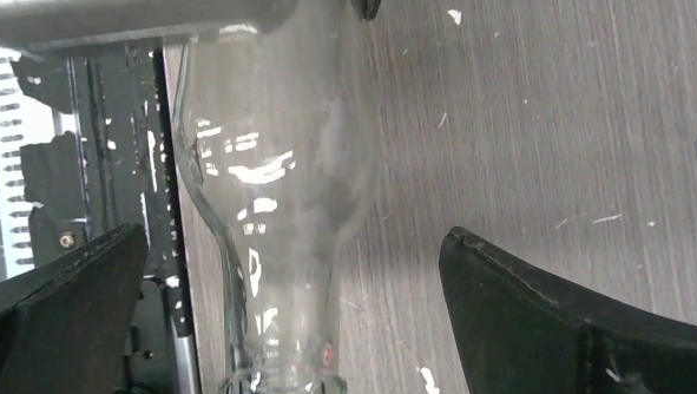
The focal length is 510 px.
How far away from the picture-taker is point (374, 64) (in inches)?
12.71

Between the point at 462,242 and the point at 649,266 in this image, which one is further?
the point at 649,266

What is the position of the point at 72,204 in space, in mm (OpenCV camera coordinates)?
(-190, 6, 333)

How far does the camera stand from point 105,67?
12.93 inches

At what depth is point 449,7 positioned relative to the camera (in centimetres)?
31.9

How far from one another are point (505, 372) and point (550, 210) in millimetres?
236

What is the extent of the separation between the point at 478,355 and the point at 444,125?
0.218 metres

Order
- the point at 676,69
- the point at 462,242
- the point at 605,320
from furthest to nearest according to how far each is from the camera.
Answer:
the point at 676,69 > the point at 462,242 > the point at 605,320

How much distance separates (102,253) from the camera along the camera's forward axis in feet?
0.380

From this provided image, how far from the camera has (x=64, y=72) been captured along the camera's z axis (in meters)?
0.328

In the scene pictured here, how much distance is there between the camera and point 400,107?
32.4 cm

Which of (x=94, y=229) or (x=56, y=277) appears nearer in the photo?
(x=56, y=277)

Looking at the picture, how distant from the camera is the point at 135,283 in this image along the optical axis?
141 millimetres

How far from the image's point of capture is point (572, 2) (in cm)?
31.6

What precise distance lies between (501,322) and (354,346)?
9.33 inches

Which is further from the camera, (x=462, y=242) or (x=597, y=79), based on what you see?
(x=597, y=79)

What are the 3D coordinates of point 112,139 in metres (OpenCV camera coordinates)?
(-0.160, -0.039, 0.331)

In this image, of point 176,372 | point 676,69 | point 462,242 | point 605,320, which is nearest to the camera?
point 605,320

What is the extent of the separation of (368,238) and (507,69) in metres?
0.135

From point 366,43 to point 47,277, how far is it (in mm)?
262

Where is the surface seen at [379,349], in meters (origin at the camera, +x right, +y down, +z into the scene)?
(0.019, 0.097, 0.334)

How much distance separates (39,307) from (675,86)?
1.142 feet

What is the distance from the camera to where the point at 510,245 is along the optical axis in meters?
0.327
